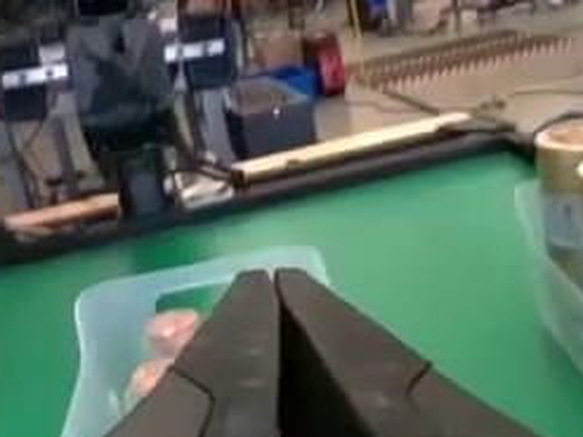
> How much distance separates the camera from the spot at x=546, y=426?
390 mm
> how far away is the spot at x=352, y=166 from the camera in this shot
787 mm
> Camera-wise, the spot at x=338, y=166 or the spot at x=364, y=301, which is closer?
the spot at x=364, y=301
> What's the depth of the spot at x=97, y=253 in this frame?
708 mm
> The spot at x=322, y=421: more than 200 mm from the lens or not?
no
